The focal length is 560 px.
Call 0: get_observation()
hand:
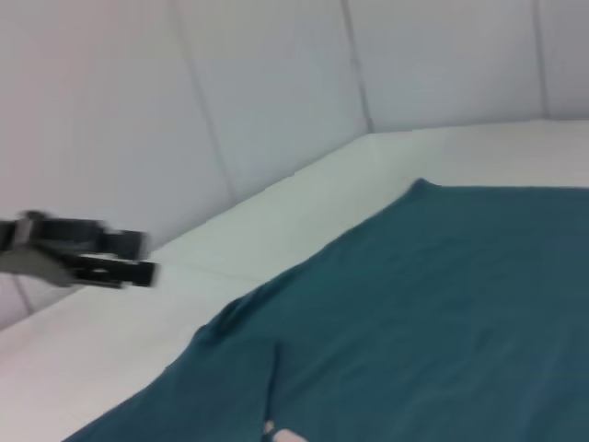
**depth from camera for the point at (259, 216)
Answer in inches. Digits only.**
36.9

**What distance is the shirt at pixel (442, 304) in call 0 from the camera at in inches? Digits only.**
20.4

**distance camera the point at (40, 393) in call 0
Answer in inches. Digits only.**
22.8

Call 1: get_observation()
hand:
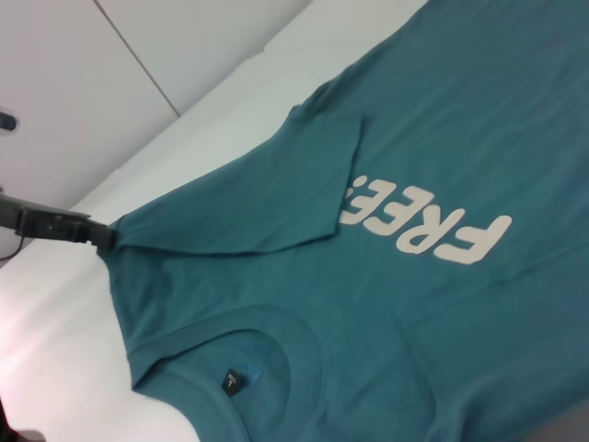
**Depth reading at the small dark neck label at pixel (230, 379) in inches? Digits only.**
15.5

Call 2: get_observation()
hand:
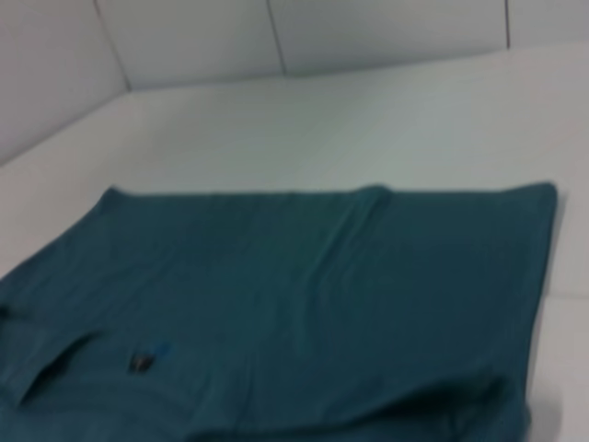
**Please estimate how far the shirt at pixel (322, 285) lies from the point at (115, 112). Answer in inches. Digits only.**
31.8

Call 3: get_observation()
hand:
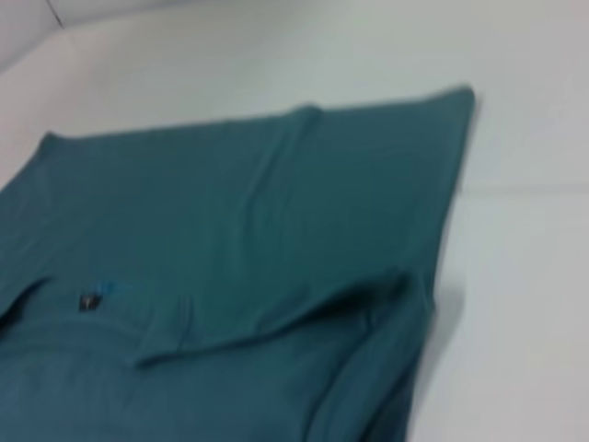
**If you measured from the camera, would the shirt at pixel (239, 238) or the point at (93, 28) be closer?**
shirt at pixel (239, 238)

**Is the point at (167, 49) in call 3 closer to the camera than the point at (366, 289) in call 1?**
No.

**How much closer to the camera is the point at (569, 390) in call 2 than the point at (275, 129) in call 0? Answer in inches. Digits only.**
29.6

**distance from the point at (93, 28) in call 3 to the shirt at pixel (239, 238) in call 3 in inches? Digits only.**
33.5

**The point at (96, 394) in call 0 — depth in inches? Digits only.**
21.5

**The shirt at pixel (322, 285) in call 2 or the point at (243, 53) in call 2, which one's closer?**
shirt at pixel (322, 285) in call 2

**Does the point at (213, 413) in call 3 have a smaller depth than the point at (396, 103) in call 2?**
Yes.

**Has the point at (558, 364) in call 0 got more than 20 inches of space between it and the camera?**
No.

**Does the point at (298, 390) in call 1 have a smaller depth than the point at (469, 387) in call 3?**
No.

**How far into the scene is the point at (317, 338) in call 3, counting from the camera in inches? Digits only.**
13.9

